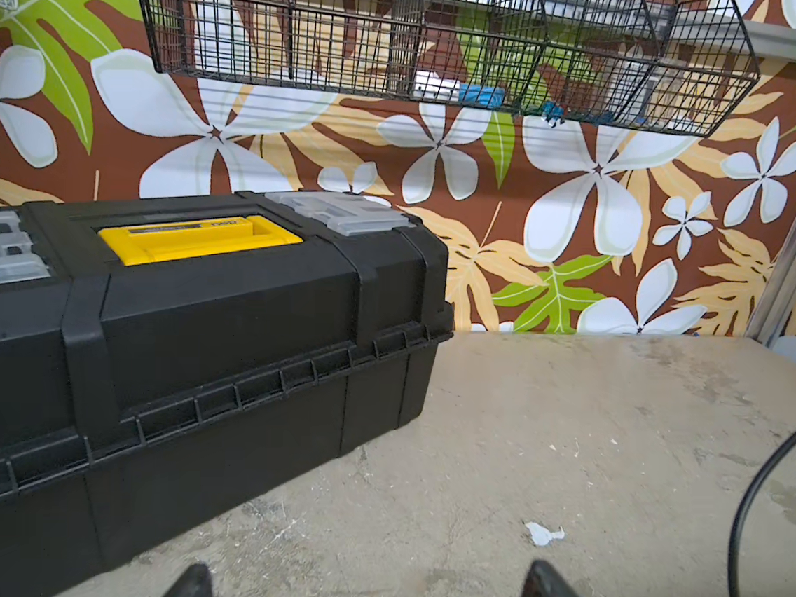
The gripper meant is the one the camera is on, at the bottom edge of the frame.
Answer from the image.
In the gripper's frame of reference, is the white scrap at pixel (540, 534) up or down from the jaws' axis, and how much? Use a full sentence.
The up/down offset of the white scrap at pixel (540, 534) from the tool axis, in the gripper's own frame, is 215 millimeters down.
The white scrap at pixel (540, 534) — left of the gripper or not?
nope
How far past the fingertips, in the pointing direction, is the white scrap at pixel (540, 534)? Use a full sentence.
Moving straight along its axis, the tool tip reaches the level of the white scrap at pixel (540, 534) after 194 millimeters.
